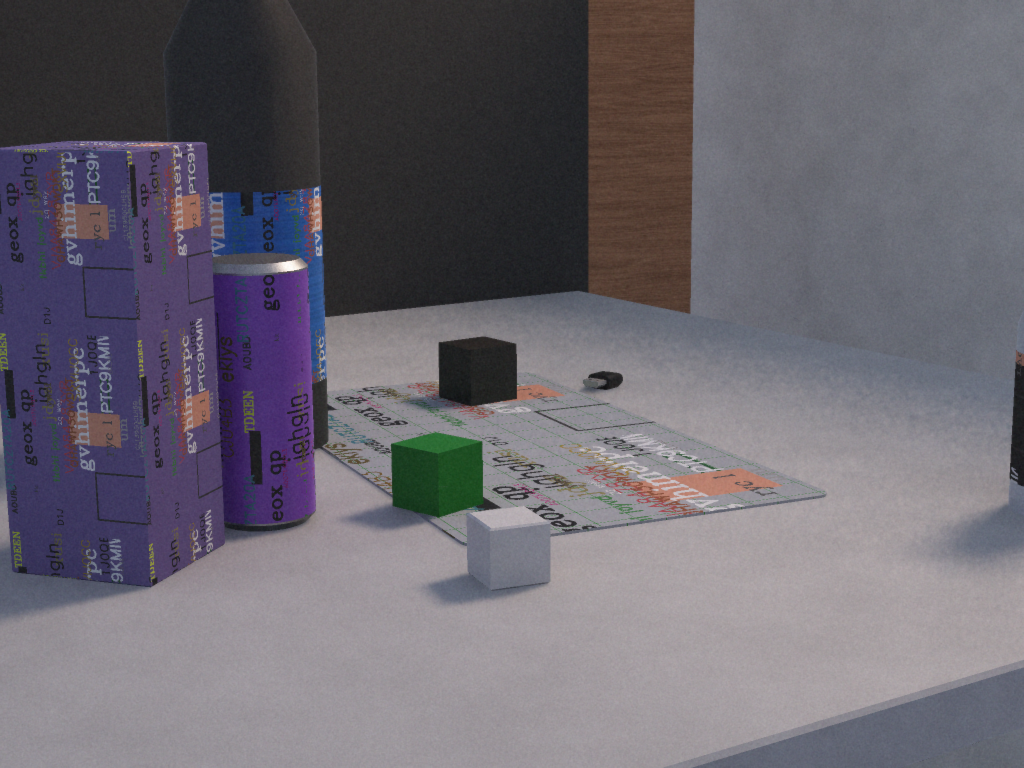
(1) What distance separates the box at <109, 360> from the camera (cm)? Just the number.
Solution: 72.4
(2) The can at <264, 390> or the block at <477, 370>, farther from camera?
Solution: block
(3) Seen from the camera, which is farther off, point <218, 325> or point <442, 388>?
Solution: point <442, 388>
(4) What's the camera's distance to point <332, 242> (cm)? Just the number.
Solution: 147.1
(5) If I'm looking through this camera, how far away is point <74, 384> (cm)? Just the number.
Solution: 73.2
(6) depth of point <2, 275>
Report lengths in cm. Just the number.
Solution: 73.4
